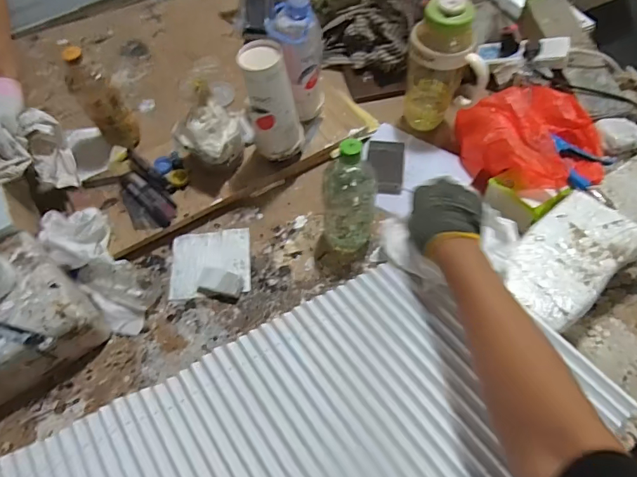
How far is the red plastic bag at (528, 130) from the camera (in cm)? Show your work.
Edges: (454, 137), (600, 137)
Real size ≈ 25.2 cm
Apparent size = 600 − 454 = 146 px
Focal length ≈ 430 px
Distance from the camera = focal length × real size ÷ apparent size = 430 × 25.2 ÷ 146 = 74.2 cm
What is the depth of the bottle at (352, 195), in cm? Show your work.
Edges: (349, 138), (349, 252)
Real size ≈ 17.0 cm
Apparent size = 252 − 138 = 114 px
Distance from the camera = focal length × real size ÷ apparent size = 430 × 17.0 ÷ 114 = 64.1 cm
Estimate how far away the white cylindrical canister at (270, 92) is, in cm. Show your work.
Edges: (253, 40), (285, 160)
Real size ≈ 19.5 cm
Apparent size = √((285 − 253)² + (160 − 40)²) = 124 px
Distance from the camera = focal length × real size ÷ apparent size = 430 × 19.5 ÷ 124 = 67.6 cm
